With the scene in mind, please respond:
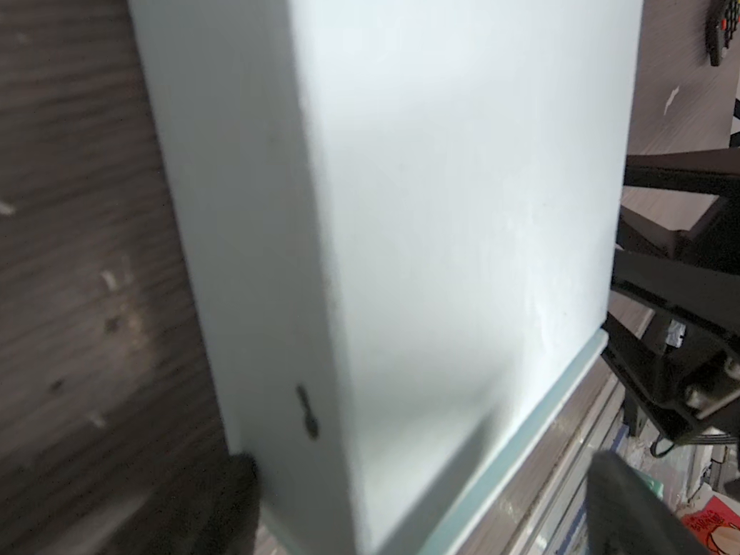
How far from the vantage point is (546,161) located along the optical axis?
91 mm

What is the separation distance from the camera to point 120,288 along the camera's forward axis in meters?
0.08

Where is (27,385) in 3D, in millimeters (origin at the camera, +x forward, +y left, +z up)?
(78, 49, -14)

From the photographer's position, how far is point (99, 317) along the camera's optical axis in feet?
0.27

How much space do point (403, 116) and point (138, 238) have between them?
0.160 feet

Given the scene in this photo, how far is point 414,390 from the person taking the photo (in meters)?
0.08

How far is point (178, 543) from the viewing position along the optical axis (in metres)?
0.08

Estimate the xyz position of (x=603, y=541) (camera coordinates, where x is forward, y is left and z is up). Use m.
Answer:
(0.090, -0.043, -0.044)

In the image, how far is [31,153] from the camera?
70mm

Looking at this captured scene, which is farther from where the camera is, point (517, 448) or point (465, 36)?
point (517, 448)

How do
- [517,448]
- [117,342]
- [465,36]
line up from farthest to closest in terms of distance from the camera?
[517,448], [117,342], [465,36]

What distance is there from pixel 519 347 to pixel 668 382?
87 mm

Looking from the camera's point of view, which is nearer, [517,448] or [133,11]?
[133,11]

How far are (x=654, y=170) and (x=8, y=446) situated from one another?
0.18 metres

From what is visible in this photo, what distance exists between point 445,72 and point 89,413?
2.98 inches

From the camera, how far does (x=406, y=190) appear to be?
0.07 metres

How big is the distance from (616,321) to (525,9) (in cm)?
12.0

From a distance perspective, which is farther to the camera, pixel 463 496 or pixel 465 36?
pixel 463 496

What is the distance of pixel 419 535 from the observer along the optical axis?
3.76 inches

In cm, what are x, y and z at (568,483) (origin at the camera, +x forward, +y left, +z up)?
(29.1, -12.0, -11.2)

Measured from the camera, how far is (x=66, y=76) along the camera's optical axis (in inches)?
2.72

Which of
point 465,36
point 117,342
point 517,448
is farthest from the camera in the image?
point 517,448

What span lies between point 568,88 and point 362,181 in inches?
2.19
